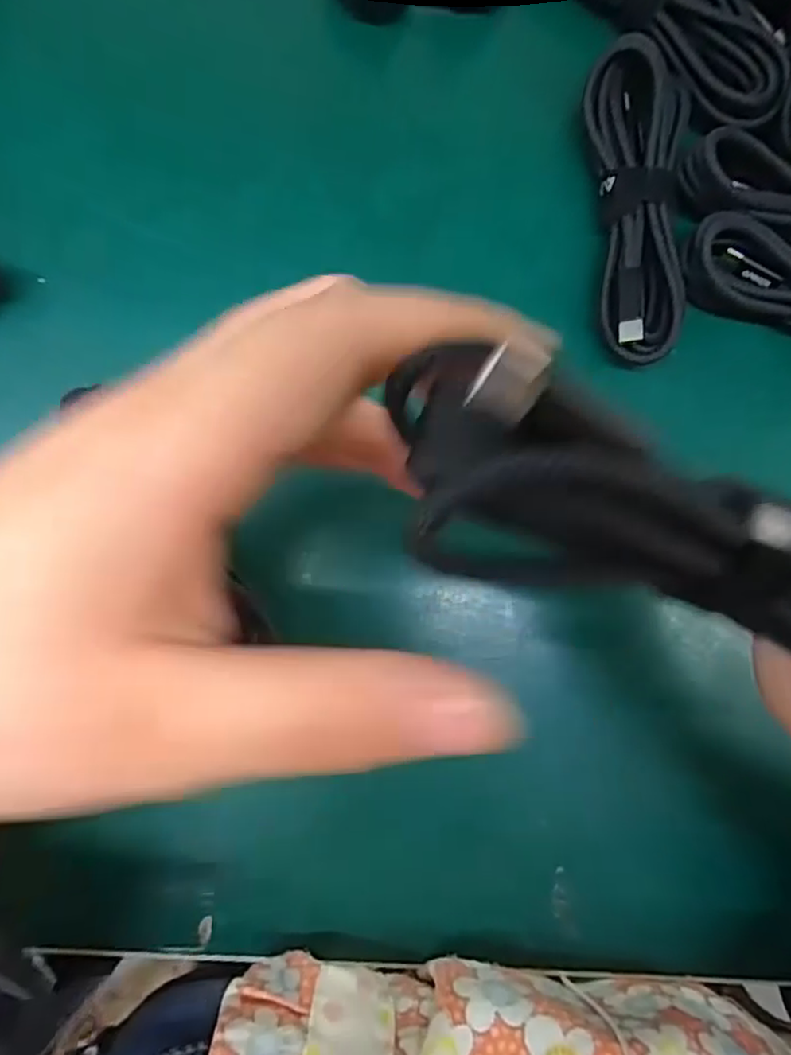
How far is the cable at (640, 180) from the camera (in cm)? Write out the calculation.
Edges: (629, 32), (656, 361)
Actual size ≈ 12.3 cm
Size in pixels = √((656 - 629)² + (361 - 32)²) = 330 px
Focal length ≈ 620 px
Depth = focal length × actual size / size in pixels = 620 × 12.3 / 330 = 23.1 cm
